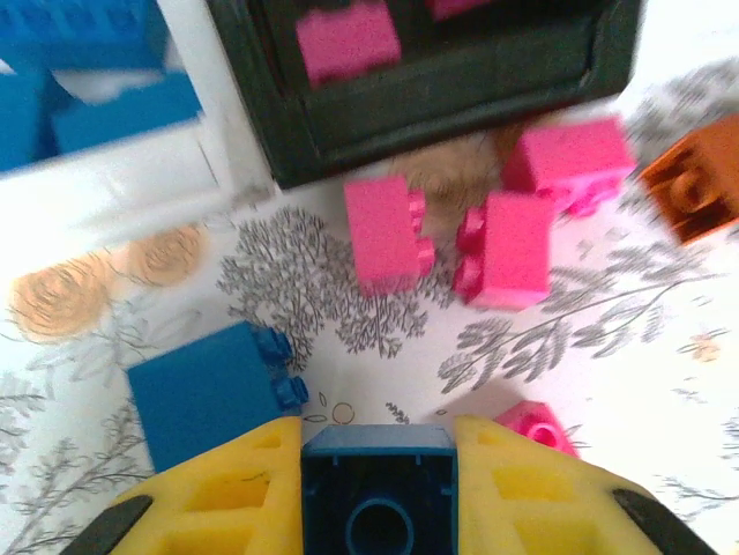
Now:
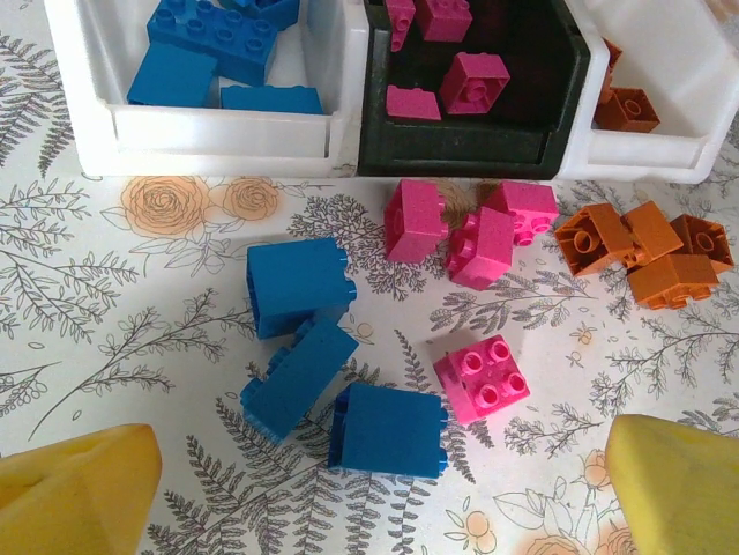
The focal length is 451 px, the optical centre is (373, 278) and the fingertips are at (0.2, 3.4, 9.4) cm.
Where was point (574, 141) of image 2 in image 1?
[651, 13]
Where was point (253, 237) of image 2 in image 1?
[175, 308]
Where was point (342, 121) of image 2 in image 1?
[213, 131]
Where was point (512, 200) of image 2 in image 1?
[543, 165]
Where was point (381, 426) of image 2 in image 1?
out of view
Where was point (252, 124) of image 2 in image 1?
[90, 175]
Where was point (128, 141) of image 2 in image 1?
out of view
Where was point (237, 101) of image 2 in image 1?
[79, 133]
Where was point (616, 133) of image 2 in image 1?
out of view
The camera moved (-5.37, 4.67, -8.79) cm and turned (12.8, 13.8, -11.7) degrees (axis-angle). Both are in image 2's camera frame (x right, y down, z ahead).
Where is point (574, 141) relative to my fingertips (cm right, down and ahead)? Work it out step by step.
Match in image 1: (651, 13)
Lens distortion: small
With the camera's turn undone = (651, 13) rotated by (-12.8, -13.8, 11.7) degrees = (532, 194)
Disparity in y = 194 − 141 = 53 px
Pixels from centre = 194 − 278 = -84 px
Depth = (focal length × move down − pixels from centre × move ahead) / disparity = (451 × 4.67 − (-84) × (-8.79)) / 53 = (2106.17 − 738.36) / 53 = 1367.81 / 53 = 25.8 cm
Right of the camera = (x − centre x) × depth / focal length = (574 − 373) × 25.8 / 451 = 11.5 cm
Down from the camera = (y − centre y) × depth / focal length = (141 − 278) × 25.8 / 451 = -7.8 cm
Offset = (right, down, depth) − fingertips = (11.5, -7.8, 25.8) − (0.2, 3.4, 9.4) = (11.3, -11.2, 16.4) cm
Would closing now pinch that exact spot? no
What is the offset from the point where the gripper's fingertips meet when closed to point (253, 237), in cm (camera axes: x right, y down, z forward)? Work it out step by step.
Match in image 1: (175, 308)
Lens distortion: small
With the camera's turn undone = (175, 308) rotated by (-12.8, -13.8, 11.7) degrees = (3, 363)
Disparity in x = 3 − 253 = -250 px
Pixels from centre = 3 − 373 = -370 px
Depth = (focal length × move right − pixels from centre × move ahead) / disparity = (451 × (-5.37) − (-370) × (-8.79)) / (-250) = (-2421.87 − 3252.3) / (-250) = -5674.17 / (-250) = 22.7 cm
Right of the camera = (x − centre x) × depth / focal length = (253 − 373) × 22.7 / 451 = -6.0 cm
Down from the camera = (y − centre y) × depth / focal length = (237 − 278) × 22.7 / 451 = -2.1 cm
Offset = (right, down, depth) − fingertips = (-6.0, -2.1, 22.7) − (0.2, 3.4, 9.4) = (-6.2, -5.5, 13.3) cm
Would closing now pinch that exact spot? no
